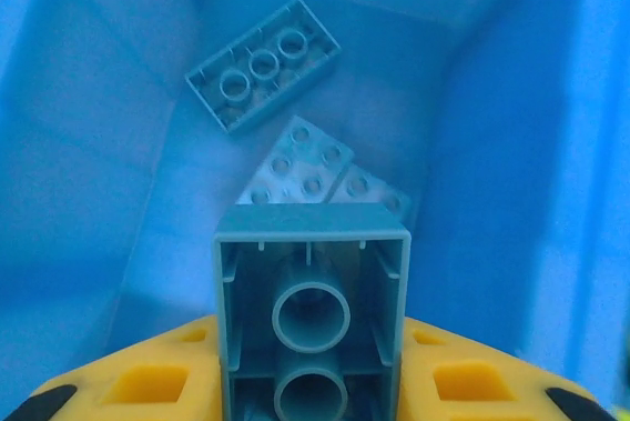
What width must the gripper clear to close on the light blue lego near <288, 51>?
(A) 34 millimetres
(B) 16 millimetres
A
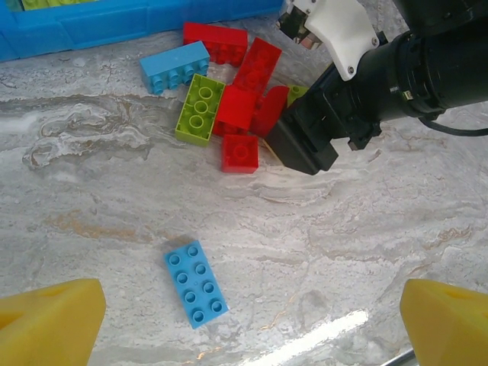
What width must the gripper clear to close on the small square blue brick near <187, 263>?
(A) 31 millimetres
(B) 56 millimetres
A
